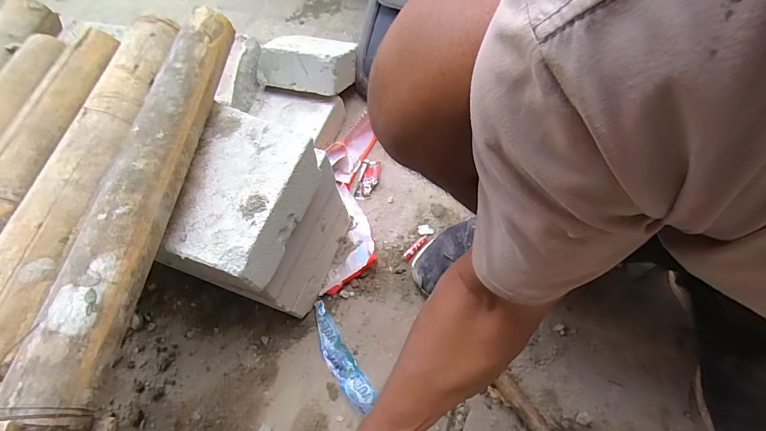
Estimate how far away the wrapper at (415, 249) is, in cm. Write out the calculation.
Endpoints: (426, 235), (404, 260)
Real size ≈ 5.9 cm
Apparent size = √((426 - 404)² + (260 - 235)²) = 33 px
Focal length ≈ 370 px
Depth = focal length × real size / apparent size = 370 × 5.9 / 33 = 66.2 cm
